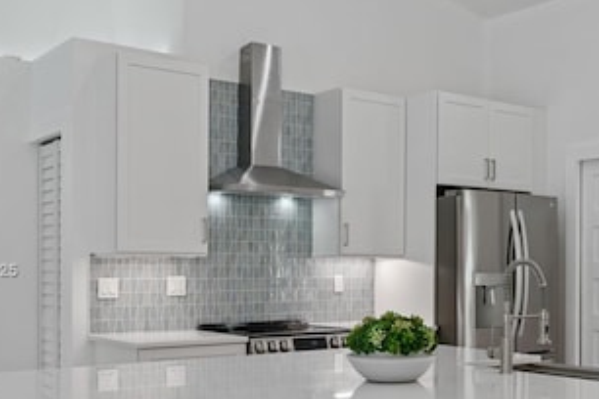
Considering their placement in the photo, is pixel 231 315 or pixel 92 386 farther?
pixel 231 315

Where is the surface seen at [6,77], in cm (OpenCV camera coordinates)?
(-172, -71, 550)

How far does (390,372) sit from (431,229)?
9.96 ft

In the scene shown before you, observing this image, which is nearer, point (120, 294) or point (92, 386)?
point (92, 386)

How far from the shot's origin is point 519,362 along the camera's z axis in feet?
11.5

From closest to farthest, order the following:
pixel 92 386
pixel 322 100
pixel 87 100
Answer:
pixel 92 386, pixel 87 100, pixel 322 100

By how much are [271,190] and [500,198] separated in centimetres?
156

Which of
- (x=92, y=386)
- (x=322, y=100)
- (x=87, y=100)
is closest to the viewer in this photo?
(x=92, y=386)

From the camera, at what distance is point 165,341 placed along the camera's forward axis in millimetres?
4503

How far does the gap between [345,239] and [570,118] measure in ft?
6.17

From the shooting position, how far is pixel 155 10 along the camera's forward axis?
560cm

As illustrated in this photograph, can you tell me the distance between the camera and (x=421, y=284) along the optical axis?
5.61 meters

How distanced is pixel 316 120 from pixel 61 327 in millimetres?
2028

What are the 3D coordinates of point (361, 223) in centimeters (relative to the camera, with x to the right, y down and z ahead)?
(39, 16, 552)

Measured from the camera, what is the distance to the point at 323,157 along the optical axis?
18.5 feet

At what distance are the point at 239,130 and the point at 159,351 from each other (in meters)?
1.54

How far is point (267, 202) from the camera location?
5578mm

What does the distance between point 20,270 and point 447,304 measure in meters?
2.62

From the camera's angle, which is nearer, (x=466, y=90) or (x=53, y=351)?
(x=53, y=351)

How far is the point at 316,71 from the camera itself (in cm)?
587

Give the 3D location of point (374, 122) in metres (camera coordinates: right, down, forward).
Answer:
(0.49, -0.49, 5.66)

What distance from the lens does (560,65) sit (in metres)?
6.10

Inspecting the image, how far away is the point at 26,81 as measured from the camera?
5.57 metres
